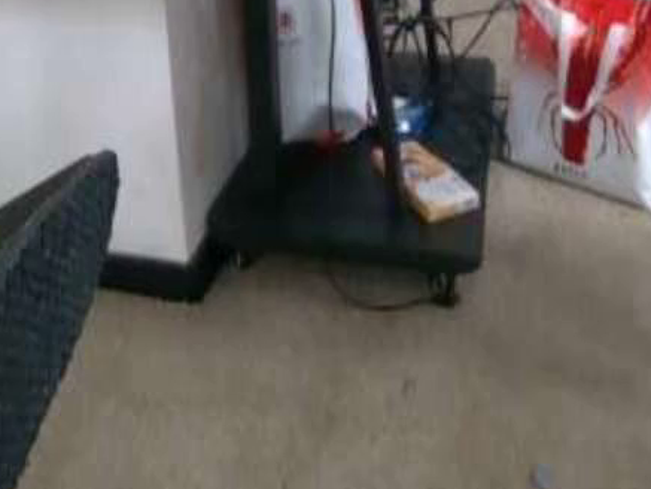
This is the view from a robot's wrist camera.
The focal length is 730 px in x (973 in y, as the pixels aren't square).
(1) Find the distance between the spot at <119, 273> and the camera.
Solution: 108.4 centimetres.
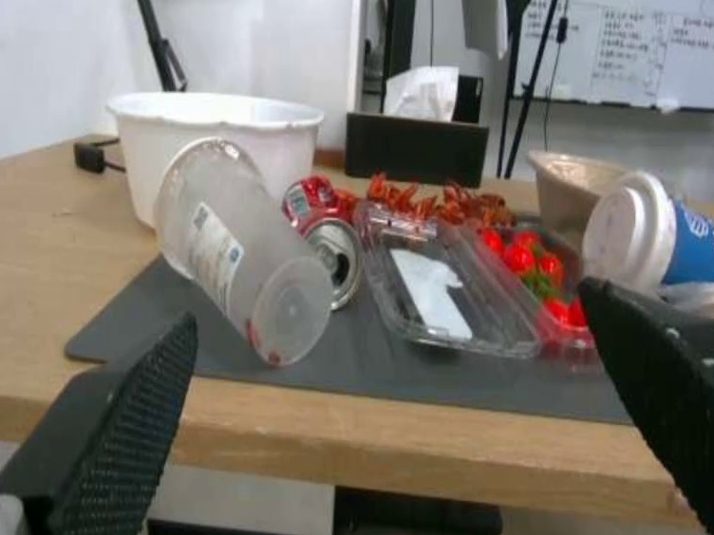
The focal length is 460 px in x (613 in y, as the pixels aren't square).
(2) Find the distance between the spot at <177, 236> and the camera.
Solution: 31.1 centimetres.
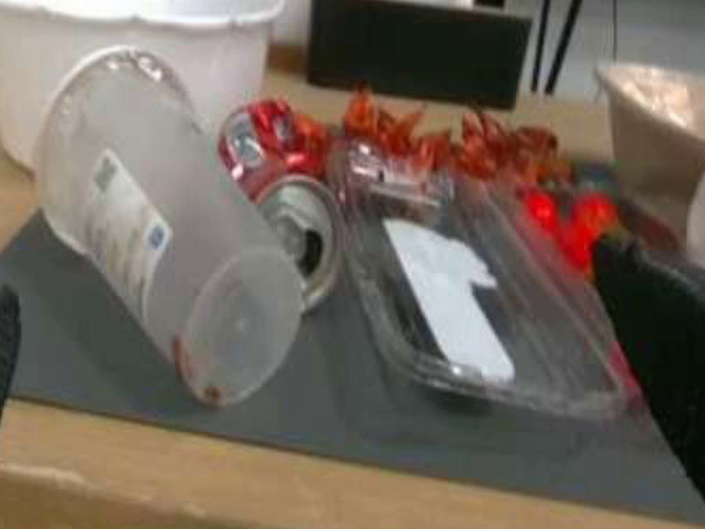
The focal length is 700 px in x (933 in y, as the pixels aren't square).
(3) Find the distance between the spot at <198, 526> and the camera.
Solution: 22.7 centimetres.
